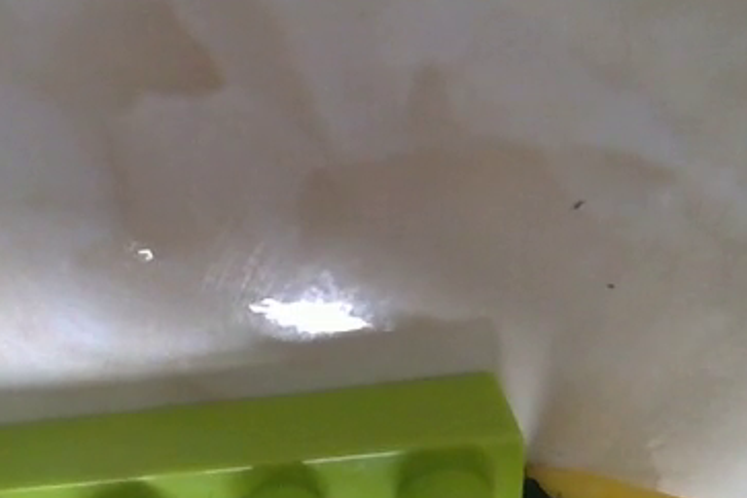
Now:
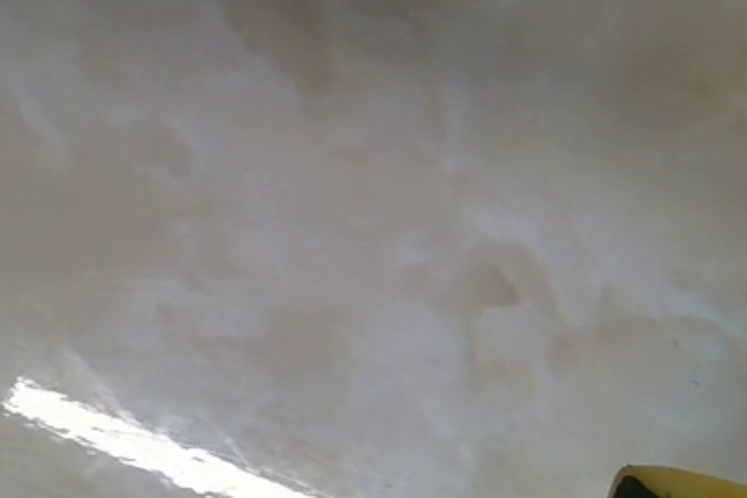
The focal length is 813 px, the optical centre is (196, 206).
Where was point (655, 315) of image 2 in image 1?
[538, 141]
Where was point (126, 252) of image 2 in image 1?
out of view
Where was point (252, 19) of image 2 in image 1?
out of view
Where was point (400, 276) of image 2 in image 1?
out of view
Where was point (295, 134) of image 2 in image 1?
out of view
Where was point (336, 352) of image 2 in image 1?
out of view
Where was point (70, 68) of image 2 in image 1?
out of view
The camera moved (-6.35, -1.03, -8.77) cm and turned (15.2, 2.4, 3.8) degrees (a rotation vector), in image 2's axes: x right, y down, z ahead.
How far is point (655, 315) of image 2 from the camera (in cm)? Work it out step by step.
Same point in image 1: (538, 141)
Lens distortion: small
With the camera's turn undone = (538, 141) rotated by (-15.2, -2.4, -3.8) degrees = (504, 336)
Parallax in x = 504 − 655 = -151 px
Pixels from centre = 504 − 196 = 308 px
Depth = (focal length × move right − pixels from centre × move ahead) / parallax = (813 × (-6.35) − 308 × (-8.77)) / (-151) = (-5162.55 − (-2701.16)) / (-151) = -2461.39 / (-151) = 16.3 cm
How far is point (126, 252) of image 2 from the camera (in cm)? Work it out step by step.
Same point in image 1: out of view, so can't triangulate
Depth by eye ≈ 15.1 cm
